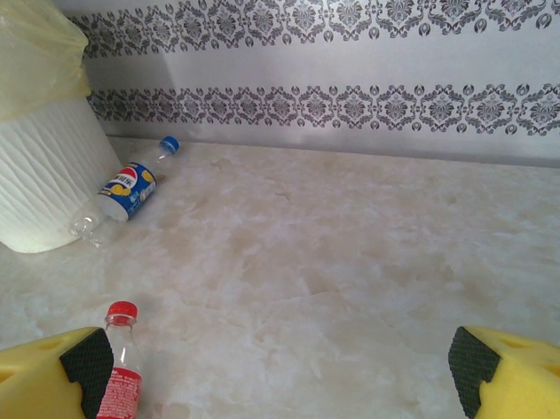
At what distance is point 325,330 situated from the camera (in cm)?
35.6

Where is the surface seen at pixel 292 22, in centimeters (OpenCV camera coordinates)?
(1.7, -25.1, 46.8)

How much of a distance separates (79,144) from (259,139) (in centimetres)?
28.7

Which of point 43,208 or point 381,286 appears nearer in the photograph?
point 381,286

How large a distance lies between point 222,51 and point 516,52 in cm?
39.1

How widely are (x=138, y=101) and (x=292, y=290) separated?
50.7 cm

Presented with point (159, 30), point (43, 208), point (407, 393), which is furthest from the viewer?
point (159, 30)

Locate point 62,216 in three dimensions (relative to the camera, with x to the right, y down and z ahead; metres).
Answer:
(-0.317, 0.010, 0.505)

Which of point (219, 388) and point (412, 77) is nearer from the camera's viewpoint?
point (219, 388)

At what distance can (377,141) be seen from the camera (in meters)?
0.545

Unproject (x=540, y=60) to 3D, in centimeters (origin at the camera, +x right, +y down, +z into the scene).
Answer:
(29.6, -17.0, 39.6)

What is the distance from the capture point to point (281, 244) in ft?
1.476

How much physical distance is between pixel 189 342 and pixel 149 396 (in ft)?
0.204

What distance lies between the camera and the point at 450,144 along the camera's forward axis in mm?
504

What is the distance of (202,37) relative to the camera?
0.533 m

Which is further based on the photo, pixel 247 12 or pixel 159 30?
pixel 159 30

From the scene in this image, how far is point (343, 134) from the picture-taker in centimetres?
56.0

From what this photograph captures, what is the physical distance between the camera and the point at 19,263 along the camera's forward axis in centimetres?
52.7

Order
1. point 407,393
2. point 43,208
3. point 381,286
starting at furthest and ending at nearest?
1. point 43,208
2. point 381,286
3. point 407,393

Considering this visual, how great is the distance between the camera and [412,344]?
0.329 m

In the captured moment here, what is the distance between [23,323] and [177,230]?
0.224 metres

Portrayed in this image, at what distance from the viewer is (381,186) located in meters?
0.491

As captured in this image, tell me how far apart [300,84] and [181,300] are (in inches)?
13.85
